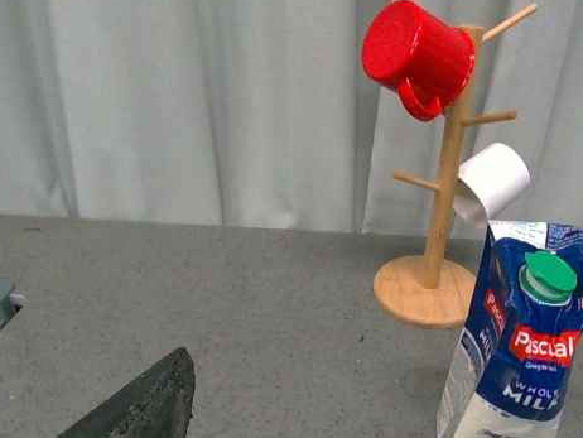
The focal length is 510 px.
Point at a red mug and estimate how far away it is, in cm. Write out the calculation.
Position in the image: (417, 54)
Endpoints: (376, 17), (459, 93)
Size in the image = √((459 - 376)² + (93 - 17)²) = 113 px
Physical size ≈ 9.2 cm
Depth = focal length × physical size / size in the image = 510 × 9.2 / 113 = 41.5 cm
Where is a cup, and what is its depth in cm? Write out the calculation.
Position in the image: (495, 177)
Endpoints: (466, 161), (508, 205)
Size in the image = √((508 - 466)² + (205 - 161)²) = 61 px
Physical size ≈ 6.3 cm
Depth = focal length × physical size / size in the image = 510 × 6.3 / 61 = 52.7 cm
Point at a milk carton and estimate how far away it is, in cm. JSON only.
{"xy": [531, 312], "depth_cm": 28.9}
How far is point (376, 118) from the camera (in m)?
0.629
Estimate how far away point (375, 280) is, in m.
0.598
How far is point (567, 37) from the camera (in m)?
0.558
